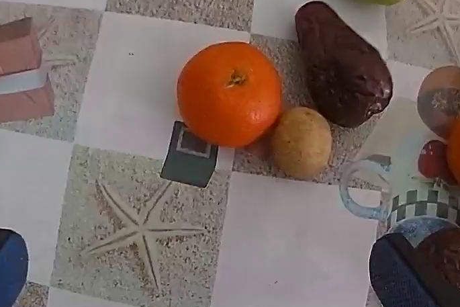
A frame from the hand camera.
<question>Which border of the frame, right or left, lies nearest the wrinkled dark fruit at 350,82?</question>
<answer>right</answer>
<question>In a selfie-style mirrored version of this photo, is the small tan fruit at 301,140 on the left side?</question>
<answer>yes</answer>
